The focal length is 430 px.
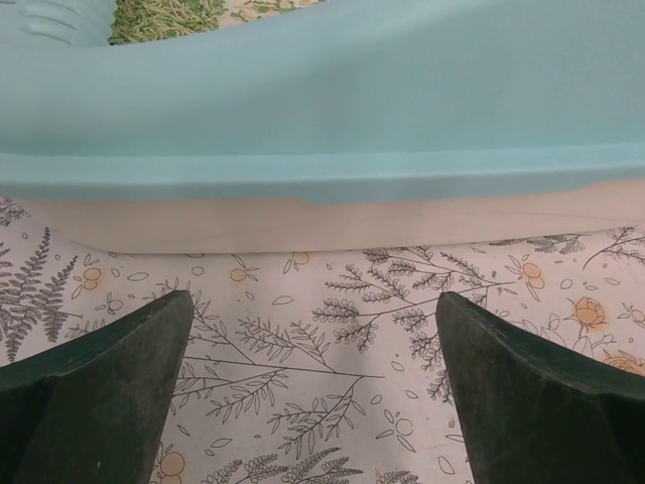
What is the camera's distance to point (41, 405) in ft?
0.228

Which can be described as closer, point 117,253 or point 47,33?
point 47,33

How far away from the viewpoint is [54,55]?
14.8cm

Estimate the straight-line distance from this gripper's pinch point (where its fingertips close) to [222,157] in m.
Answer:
0.063

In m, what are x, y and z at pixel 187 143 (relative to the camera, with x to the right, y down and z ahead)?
(-0.048, -0.035, 0.155)

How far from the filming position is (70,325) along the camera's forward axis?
0.215 m

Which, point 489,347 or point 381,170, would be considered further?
point 381,170

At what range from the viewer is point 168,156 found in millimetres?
158

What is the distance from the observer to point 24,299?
0.723 ft

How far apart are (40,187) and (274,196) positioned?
8.2 centimetres

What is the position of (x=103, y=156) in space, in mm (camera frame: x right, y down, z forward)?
(-79, -31, 155)

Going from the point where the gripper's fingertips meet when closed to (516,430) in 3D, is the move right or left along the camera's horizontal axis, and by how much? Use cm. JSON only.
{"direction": "right", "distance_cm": 4.4}

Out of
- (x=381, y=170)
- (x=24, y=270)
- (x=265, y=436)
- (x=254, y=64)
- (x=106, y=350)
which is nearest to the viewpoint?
(x=106, y=350)

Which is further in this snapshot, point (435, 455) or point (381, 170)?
point (435, 455)

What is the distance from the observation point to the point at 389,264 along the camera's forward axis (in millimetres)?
253

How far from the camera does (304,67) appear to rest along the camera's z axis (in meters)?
0.143

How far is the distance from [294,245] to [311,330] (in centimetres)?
4.6

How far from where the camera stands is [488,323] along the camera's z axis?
112mm

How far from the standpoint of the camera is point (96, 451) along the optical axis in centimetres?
8.6

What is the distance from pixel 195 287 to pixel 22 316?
0.085m

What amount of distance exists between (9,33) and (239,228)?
0.119 meters

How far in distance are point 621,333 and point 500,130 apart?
155mm

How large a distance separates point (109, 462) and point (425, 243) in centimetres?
19.3

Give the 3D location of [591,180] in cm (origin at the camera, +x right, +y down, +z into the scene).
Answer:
(11.4, -2.6, 18.3)

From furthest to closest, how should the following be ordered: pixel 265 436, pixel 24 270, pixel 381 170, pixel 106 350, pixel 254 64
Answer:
pixel 24 270, pixel 265 436, pixel 381 170, pixel 254 64, pixel 106 350

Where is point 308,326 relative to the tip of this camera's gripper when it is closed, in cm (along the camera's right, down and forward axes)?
(-0.5, 2.4, 7.8)

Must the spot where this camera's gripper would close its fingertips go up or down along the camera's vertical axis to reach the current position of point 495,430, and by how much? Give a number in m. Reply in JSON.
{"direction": "down", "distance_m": 0.024}
